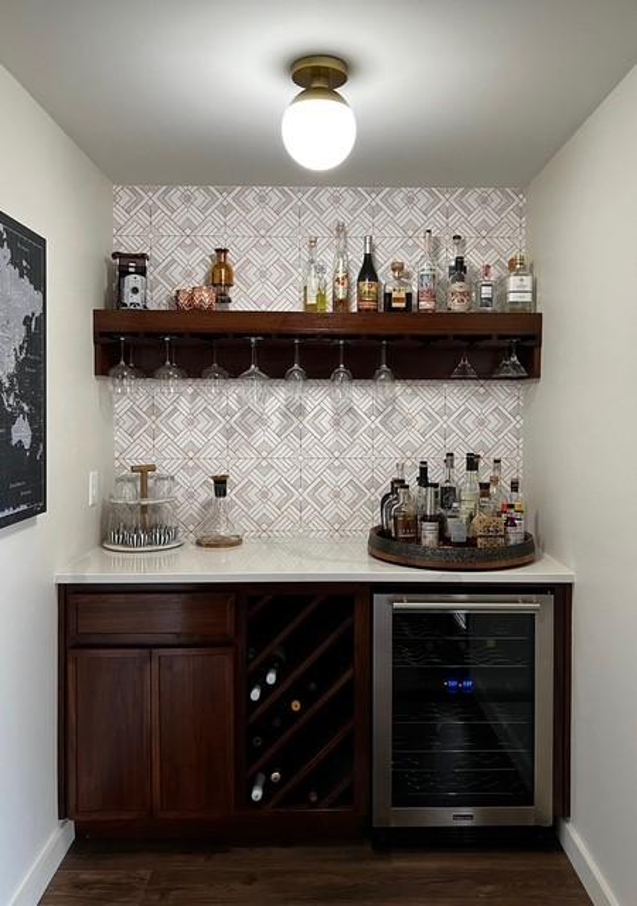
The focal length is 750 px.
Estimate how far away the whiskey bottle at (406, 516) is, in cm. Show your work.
Edges: (404, 484), (406, 540)
Actual size ~ 20.5 cm
Size in the image = sqrt((406 - 404)**2 + (540 - 484)**2) = 56 px
Distance from the camera = focal length * actual size / size in the image = 750 * 20.5 / 56 = 274.6 cm
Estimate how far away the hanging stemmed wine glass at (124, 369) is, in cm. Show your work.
Edges: (120, 337), (134, 387)
Actual size ~ 20.2 cm
Size in the image = sqrt((134 - 120)**2 + (387 - 337)**2) = 52 px
Distance from the camera = focal length * actual size / size in the image = 750 * 20.2 / 52 = 291.3 cm
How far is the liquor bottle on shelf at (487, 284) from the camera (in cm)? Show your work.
Edges: (486, 263), (486, 310)
Actual size ~ 18.1 cm
Size in the image = 310 - 263 = 47 px
Distance from the camera = focal length * actual size / size in the image = 750 * 18.1 / 47 = 288.8 cm
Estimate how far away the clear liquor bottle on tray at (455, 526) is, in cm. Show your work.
Edges: (456, 502), (456, 544)
Actual size ~ 14.8 cm
Size in the image = 544 - 502 = 42 px
Distance from the camera = focal length * actual size / size in the image = 750 * 14.8 / 42 = 264.3 cm
